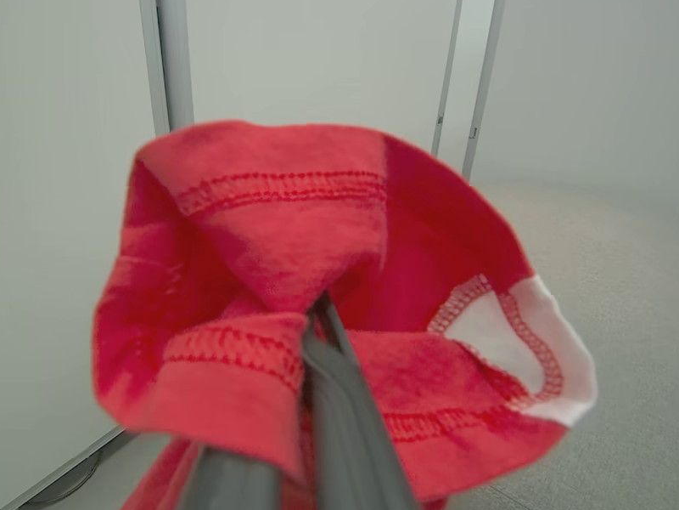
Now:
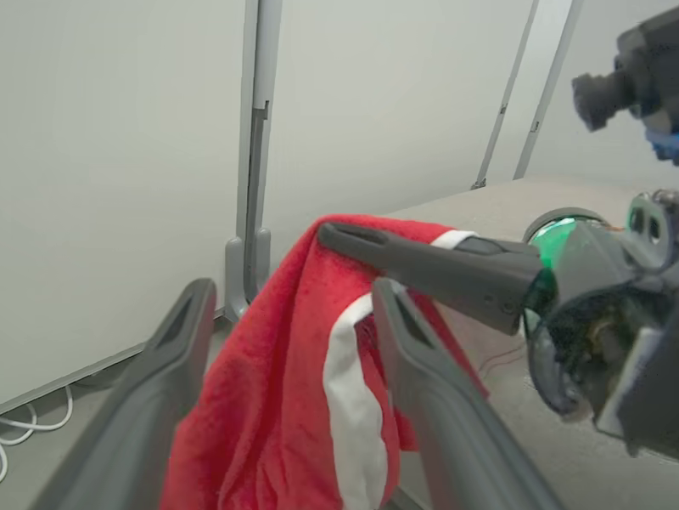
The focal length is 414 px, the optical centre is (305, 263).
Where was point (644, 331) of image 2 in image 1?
moved
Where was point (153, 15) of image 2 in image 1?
[40, 110]
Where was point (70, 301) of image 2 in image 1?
out of view
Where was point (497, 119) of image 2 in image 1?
[436, 128]
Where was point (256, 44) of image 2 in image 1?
[168, 113]
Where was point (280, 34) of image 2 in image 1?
[193, 98]
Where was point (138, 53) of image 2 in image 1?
[30, 154]
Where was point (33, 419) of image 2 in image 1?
out of view
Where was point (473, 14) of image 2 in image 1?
[396, 35]
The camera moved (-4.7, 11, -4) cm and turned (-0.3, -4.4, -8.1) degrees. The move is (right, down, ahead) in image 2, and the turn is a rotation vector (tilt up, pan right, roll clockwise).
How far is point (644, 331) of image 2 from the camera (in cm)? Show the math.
Same point in image 1: it moved, so can't triangulate
Estimated depth ≈ 9.2 cm
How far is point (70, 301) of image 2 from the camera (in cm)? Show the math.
Same point in image 1: out of view, so can't triangulate
Estimated depth ≈ 63.7 cm
